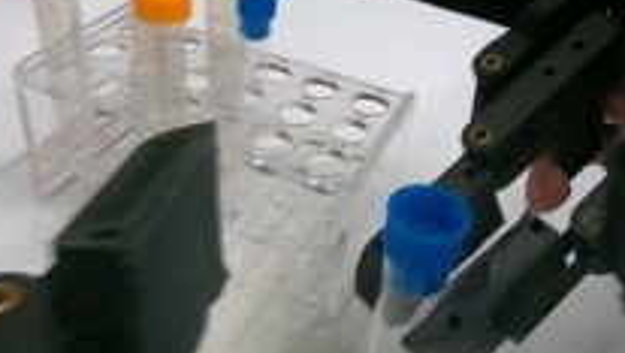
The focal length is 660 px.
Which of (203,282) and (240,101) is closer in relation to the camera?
(203,282)

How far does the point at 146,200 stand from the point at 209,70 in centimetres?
22.2

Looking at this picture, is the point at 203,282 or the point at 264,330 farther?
the point at 264,330

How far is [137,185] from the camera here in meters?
0.084

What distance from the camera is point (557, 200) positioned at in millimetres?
187

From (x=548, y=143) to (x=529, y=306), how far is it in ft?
0.161

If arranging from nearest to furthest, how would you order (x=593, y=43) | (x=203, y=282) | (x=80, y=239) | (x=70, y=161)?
(x=80, y=239) < (x=203, y=282) < (x=593, y=43) < (x=70, y=161)

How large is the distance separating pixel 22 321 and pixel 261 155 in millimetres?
189

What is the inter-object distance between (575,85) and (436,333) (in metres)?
0.075

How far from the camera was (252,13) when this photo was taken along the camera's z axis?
25.6 centimetres

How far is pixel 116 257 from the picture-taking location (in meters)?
0.072

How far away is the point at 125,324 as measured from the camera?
0.075m

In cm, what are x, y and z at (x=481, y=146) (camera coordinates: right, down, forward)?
(4.2, -0.8, 16.1)

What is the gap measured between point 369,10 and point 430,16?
0.163 ft

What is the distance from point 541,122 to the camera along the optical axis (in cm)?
16.6

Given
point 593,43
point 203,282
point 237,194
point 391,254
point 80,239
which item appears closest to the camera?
point 80,239

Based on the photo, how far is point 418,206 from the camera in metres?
0.137

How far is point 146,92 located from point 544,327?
19.9cm

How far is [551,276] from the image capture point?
0.143 metres

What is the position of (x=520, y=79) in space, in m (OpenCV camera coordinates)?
(0.054, -0.025, 0.167)

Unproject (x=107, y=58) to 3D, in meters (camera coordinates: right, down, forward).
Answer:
(-0.091, -0.053, 0.295)

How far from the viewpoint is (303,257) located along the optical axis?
0.909 feet

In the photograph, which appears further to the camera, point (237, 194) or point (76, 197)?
point (76, 197)
